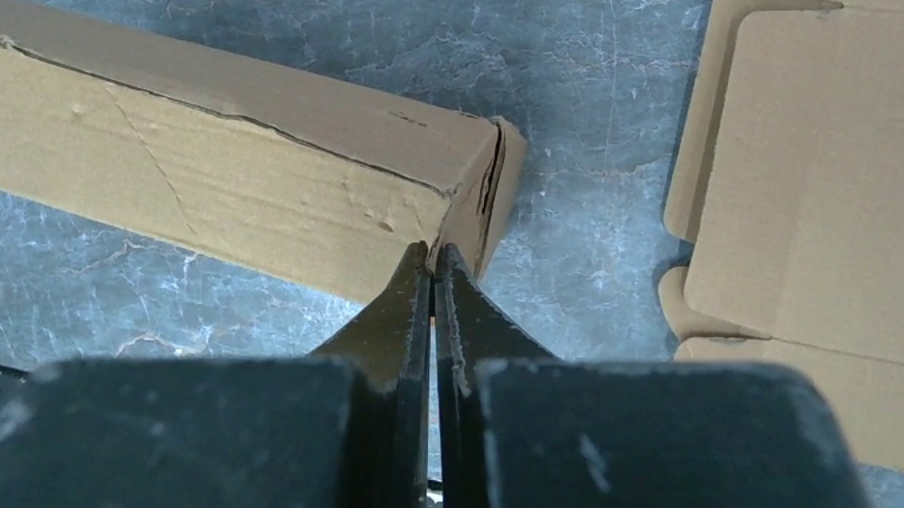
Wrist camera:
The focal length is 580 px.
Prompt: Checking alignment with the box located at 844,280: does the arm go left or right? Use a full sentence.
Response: The lateral correction needed for the box located at 844,280 is to the right.

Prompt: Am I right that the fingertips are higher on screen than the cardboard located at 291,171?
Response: No.

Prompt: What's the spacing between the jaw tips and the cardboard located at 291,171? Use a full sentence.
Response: The distance separating the cardboard located at 291,171 from the fingertips is 0.048 metres.

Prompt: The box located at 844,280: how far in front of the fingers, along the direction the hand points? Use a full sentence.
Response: The along-axis distance from the fingertips to the box located at 844,280 works out to 0.074 metres.

